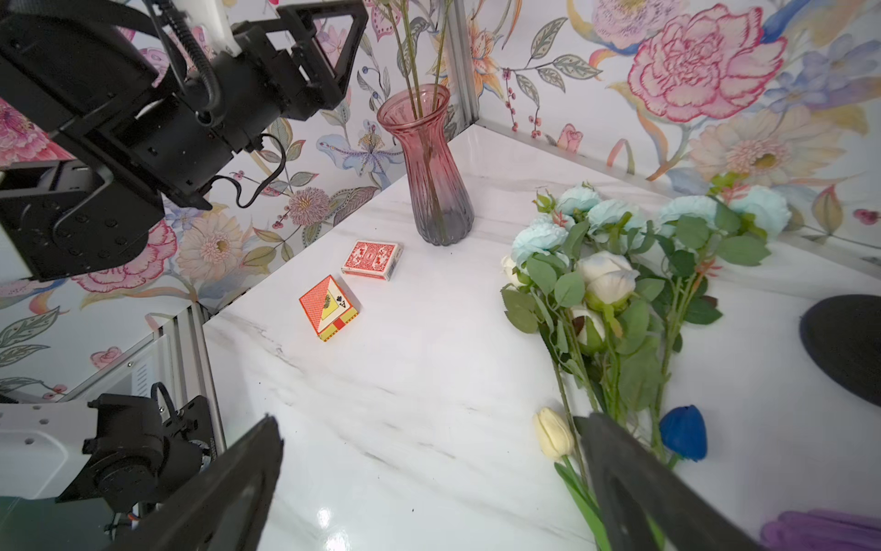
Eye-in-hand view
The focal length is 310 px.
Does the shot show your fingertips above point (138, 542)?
Yes.
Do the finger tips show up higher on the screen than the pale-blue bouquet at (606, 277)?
No.
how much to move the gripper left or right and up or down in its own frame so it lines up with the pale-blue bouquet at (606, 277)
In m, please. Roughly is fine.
To center the pale-blue bouquet at (606, 277) on the tool axis, the gripper moves 0.19 metres to the right and 0.08 metres down.
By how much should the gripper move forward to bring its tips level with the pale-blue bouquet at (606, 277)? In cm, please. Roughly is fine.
I'd say 24 centimetres.
